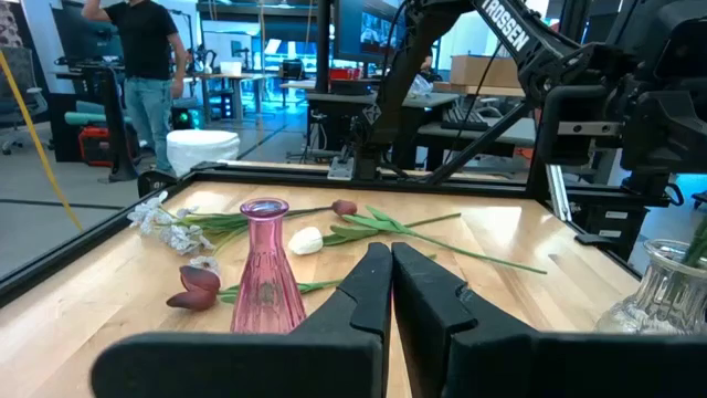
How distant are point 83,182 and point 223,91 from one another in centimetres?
228.0

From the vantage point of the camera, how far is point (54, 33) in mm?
4265

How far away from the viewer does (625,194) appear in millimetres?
750

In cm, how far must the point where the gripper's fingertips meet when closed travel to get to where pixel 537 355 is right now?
7.5

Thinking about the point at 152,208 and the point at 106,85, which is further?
the point at 106,85

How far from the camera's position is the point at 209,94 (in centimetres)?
509.6

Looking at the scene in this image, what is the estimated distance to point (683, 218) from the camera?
120.86 inches

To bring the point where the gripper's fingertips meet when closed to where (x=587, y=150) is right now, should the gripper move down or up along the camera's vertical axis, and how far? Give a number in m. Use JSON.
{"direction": "up", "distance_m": 0.061}

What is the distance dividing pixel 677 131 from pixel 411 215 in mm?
421

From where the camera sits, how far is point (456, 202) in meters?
0.703

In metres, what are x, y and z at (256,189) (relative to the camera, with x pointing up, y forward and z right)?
(0.028, 0.722, -0.201)

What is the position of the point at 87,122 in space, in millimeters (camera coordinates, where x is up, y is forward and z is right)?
(931, 4055, -3075)

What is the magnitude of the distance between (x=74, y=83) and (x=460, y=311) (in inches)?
218.07

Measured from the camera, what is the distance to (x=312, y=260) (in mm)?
467

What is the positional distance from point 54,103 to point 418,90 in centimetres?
472.4

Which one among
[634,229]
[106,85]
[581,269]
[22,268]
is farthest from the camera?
[106,85]

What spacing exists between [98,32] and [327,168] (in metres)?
4.606

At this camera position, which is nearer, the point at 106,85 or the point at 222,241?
the point at 222,241

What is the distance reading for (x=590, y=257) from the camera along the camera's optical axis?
51.7 centimetres

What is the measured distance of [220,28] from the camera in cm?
489.5

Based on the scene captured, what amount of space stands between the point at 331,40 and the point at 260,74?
4.193 m

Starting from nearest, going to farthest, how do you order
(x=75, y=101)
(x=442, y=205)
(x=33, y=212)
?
(x=442, y=205)
(x=33, y=212)
(x=75, y=101)

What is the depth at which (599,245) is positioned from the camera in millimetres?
551

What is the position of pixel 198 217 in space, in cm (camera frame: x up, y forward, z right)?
(-2.0, 52.3, -23.2)

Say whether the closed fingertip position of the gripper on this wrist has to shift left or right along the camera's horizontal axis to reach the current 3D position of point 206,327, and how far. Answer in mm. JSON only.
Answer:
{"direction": "left", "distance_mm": 154}

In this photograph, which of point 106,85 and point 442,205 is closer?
point 442,205

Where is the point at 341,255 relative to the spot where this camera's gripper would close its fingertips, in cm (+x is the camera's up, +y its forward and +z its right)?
(-5.1, 37.3, -3.0)
